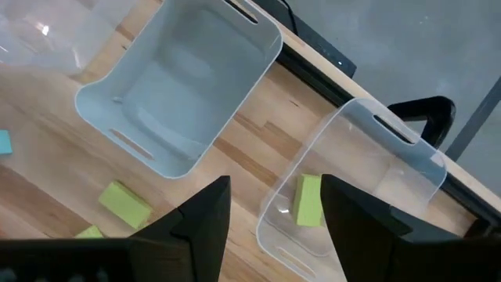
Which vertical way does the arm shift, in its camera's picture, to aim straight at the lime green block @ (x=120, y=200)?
Go down to aim at the lime green block @ (x=120, y=200).
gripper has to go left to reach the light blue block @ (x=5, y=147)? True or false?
true
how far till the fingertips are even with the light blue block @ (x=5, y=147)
Approx. 0.200m.
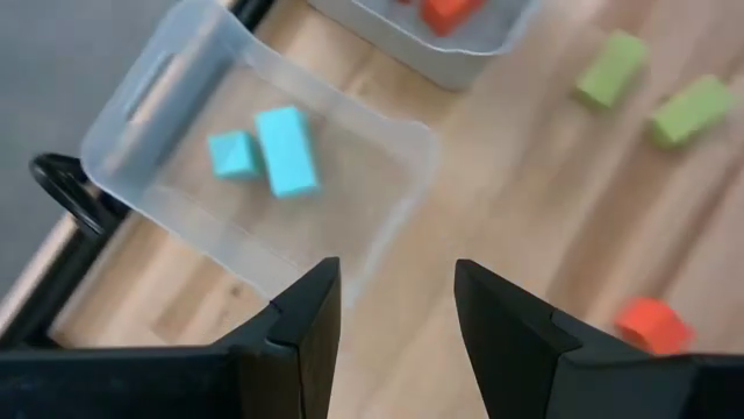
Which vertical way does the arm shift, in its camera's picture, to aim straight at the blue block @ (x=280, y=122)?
Go up to aim at the blue block @ (x=280, y=122).
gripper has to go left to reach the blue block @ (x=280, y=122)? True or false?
true
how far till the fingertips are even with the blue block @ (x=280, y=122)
Approx. 0.169m.
